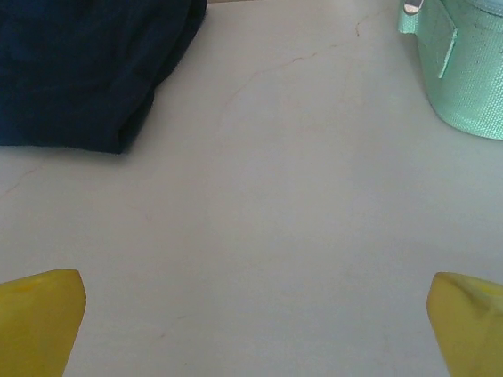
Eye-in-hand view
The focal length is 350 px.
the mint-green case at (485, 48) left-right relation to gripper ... right
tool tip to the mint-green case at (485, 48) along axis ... 0.120m
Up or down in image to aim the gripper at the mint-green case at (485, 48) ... up
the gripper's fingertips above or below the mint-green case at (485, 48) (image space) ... below
